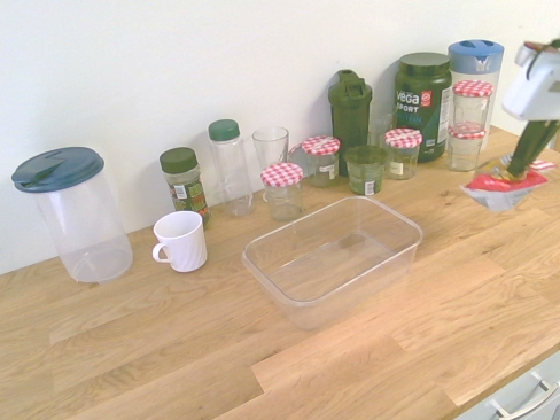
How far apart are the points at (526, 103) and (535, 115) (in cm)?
3.7
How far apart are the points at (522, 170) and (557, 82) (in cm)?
14.4
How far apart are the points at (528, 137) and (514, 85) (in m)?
0.11
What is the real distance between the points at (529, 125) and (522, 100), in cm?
9.5
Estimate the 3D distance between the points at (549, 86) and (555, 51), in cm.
4.0
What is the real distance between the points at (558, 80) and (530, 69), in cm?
4.9
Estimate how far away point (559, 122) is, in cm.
63.0
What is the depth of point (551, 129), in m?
0.63
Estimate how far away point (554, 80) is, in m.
0.55
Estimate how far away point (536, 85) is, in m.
0.54
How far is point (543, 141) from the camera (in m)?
0.64
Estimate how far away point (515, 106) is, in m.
0.56
